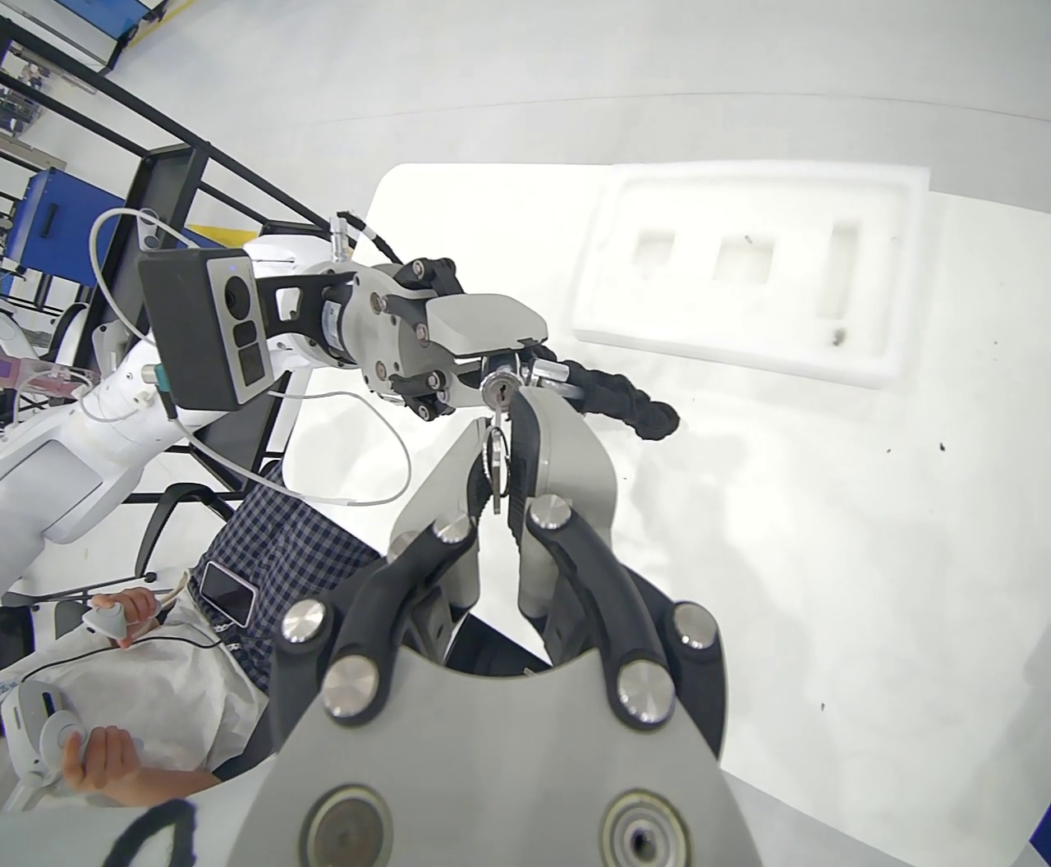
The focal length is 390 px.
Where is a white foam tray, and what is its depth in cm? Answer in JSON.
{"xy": [747, 271], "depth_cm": 39.1}
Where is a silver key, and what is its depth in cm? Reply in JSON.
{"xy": [497, 463], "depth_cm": 11.0}
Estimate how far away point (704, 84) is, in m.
1.066
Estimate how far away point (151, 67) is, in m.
3.108
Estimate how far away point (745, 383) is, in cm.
40.5
